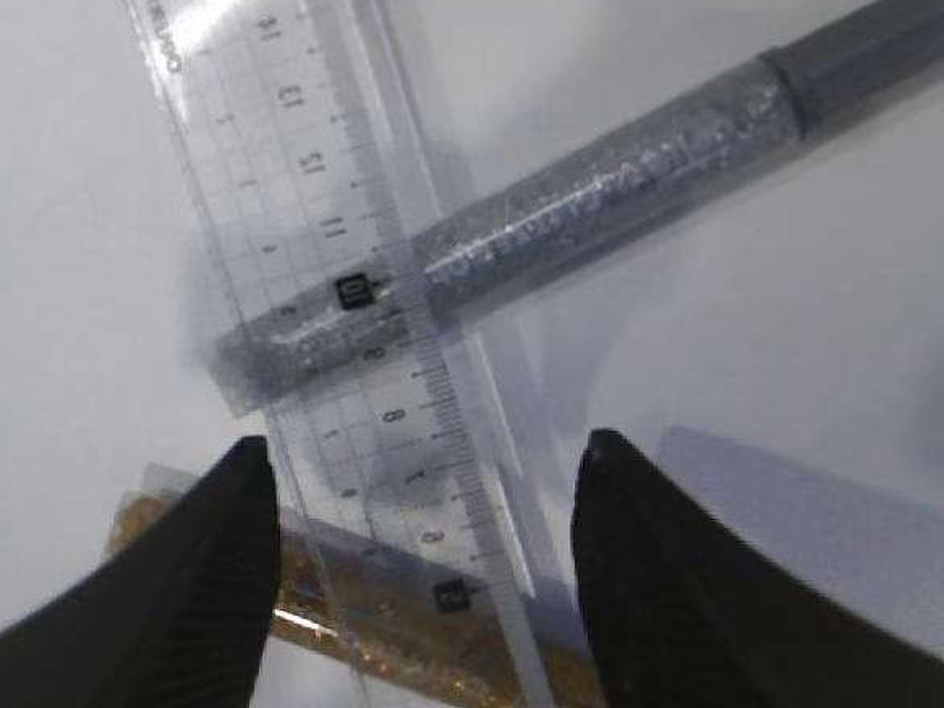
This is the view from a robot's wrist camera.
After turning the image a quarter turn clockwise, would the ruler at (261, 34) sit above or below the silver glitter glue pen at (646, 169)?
above

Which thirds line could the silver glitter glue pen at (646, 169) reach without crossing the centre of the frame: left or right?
right

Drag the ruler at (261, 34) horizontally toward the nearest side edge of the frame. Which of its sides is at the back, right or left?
right

